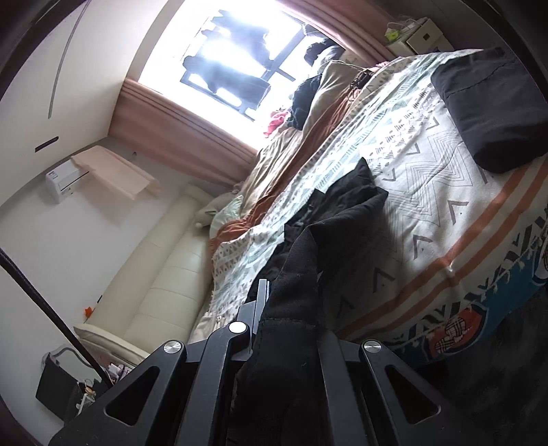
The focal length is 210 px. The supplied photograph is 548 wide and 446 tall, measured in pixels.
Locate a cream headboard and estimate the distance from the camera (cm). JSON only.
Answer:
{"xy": [164, 274], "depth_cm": 133.1}

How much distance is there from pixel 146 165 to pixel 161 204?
0.53 meters

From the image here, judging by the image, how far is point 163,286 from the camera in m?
1.24

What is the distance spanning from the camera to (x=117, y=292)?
106.4 centimetres

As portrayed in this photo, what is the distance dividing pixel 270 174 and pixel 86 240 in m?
1.50

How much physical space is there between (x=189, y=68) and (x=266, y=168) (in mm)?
1610

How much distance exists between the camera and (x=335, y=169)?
734 mm

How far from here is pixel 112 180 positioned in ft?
4.67

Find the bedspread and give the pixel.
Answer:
[428,191]

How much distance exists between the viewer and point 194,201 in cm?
210.0

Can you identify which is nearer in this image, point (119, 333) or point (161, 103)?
point (119, 333)

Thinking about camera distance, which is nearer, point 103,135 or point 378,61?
point 378,61

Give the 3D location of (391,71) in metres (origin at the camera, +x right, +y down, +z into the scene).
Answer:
(0.543, -0.732, 0.679)

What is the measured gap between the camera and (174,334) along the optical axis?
1.05 m

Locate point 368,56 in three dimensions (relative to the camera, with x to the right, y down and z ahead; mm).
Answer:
(773, -1424, 1199)

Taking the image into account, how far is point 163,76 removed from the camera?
1868 millimetres

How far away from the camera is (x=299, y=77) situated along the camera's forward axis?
224.0cm

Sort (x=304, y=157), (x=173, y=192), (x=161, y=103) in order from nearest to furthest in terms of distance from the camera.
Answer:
(x=304, y=157)
(x=161, y=103)
(x=173, y=192)

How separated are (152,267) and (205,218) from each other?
0.61 m
